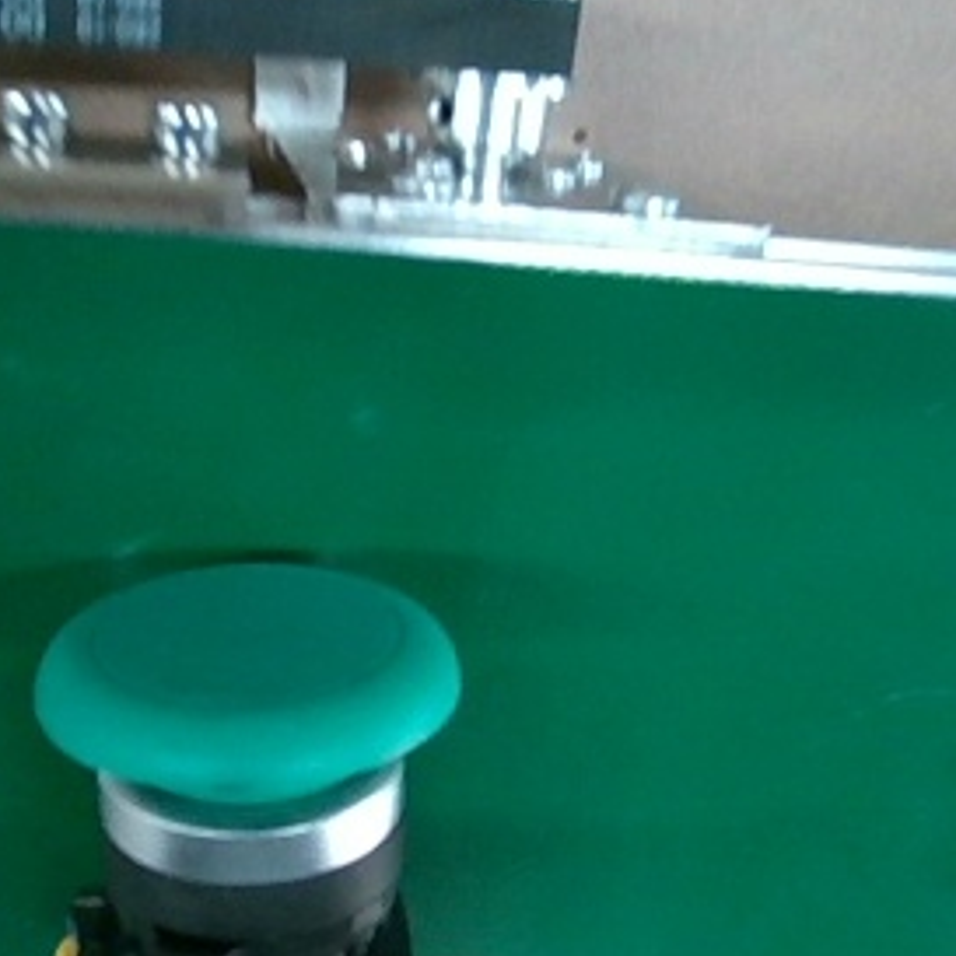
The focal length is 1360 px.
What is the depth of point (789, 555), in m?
0.153
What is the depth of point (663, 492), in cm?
14.8
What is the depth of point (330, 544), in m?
0.145
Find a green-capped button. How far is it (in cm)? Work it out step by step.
Position in the image: (246, 688)
Edge pixels: (67, 752), (425, 609)
Span in pixels = √((425 − 67)² + (752 − 609)²) = 386 px
True span ≈ 3.9 cm
Depth = focal length × true span ÷ span in pixels = 1360 × 3.9 ÷ 386 = 13.7 cm
